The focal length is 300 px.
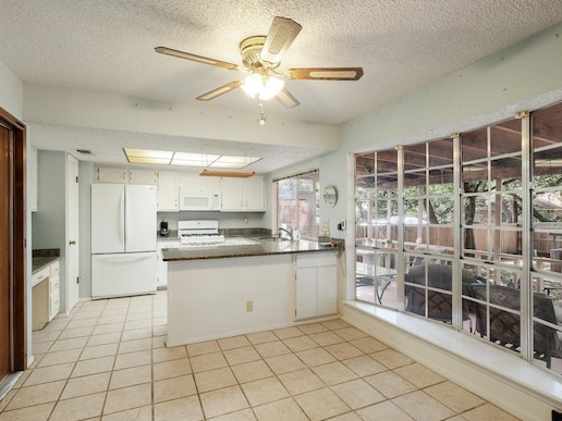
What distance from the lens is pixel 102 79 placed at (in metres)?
2.48

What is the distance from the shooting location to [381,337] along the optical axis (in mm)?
3037

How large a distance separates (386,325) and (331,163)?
2021 mm

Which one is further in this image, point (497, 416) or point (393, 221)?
point (393, 221)

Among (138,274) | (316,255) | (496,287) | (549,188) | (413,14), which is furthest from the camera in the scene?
(138,274)

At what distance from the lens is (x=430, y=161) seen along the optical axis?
2920 millimetres

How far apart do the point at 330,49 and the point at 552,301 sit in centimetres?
227

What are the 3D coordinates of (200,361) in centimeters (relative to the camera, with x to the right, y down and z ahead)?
(-71, 135, 267)

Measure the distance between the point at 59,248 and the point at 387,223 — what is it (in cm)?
397

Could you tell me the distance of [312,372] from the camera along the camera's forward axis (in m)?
2.47

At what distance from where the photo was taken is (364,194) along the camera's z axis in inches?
140

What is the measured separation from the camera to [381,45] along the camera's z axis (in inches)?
78.1

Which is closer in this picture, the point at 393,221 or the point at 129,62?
the point at 129,62

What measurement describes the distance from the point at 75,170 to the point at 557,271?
17.3ft

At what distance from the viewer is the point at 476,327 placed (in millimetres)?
2550

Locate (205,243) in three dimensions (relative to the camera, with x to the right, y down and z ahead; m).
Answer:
(-1.31, 0.57, 5.24)

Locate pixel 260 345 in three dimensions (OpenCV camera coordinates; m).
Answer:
(-0.20, 1.35, 3.00)

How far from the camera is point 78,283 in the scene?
437cm

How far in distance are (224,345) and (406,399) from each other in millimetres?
1707

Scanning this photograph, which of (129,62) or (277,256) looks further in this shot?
(277,256)

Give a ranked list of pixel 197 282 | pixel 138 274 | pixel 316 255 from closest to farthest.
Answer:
pixel 197 282 < pixel 316 255 < pixel 138 274

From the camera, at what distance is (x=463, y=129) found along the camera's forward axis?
101 inches

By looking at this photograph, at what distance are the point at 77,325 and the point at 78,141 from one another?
2081 mm
